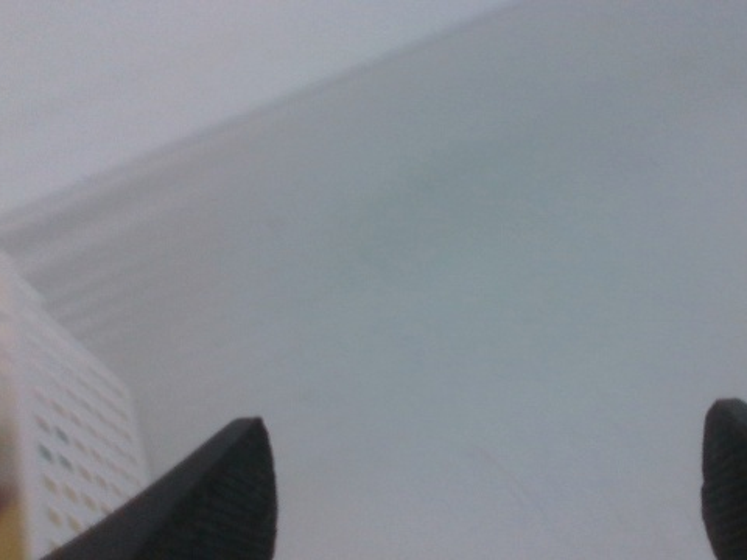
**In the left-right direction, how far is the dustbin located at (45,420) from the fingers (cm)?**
left by 20.1 centimetres

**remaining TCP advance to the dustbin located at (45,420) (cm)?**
18.2 centimetres

